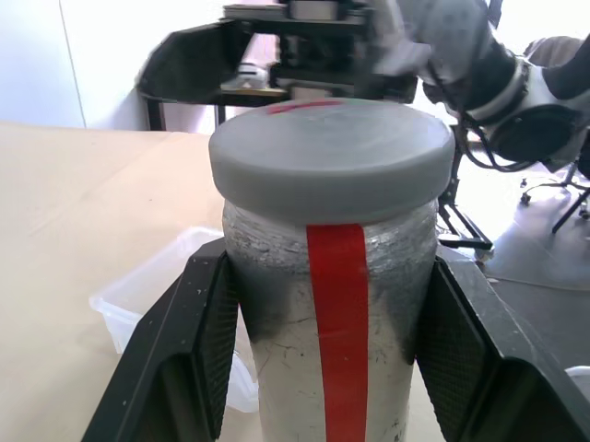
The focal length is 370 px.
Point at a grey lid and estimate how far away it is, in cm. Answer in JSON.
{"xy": [338, 160], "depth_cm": 6.1}
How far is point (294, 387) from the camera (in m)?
0.079
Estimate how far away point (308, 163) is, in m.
0.061
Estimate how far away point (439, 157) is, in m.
0.063
